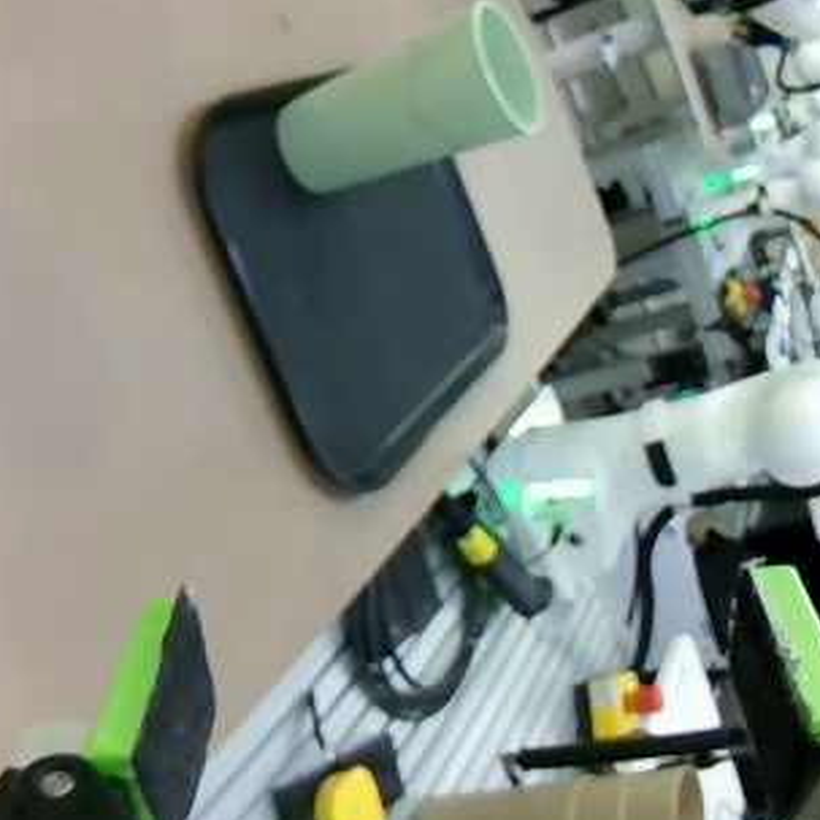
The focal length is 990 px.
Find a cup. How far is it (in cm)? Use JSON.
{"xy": [458, 90], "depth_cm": 56.4}
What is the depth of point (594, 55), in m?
2.62
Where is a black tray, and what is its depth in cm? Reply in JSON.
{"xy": [366, 285], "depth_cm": 69.5}
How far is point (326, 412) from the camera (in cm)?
60.9
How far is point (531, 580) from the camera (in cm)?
99.7
